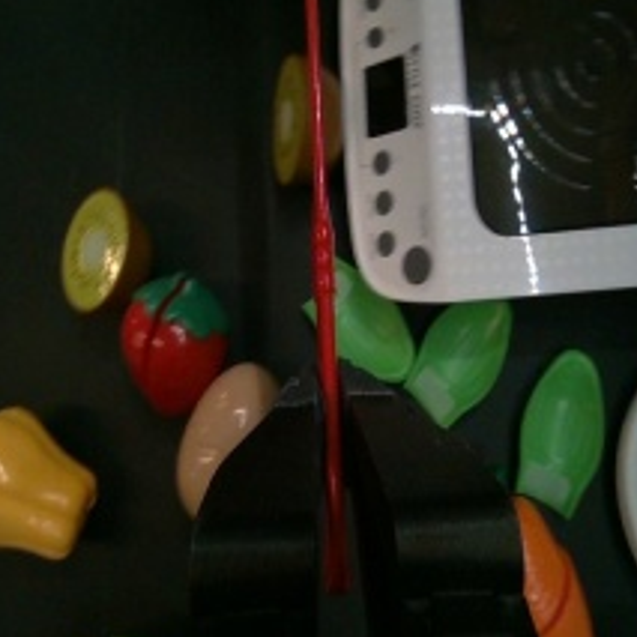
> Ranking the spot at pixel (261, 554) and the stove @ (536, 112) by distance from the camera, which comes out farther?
stove @ (536, 112)
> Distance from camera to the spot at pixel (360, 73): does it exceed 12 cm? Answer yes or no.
yes
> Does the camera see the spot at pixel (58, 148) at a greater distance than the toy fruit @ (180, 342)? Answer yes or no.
yes
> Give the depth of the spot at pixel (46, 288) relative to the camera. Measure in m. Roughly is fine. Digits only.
0.26
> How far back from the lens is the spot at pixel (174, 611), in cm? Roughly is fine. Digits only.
23
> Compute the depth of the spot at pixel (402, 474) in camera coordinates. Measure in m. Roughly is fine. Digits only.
0.08
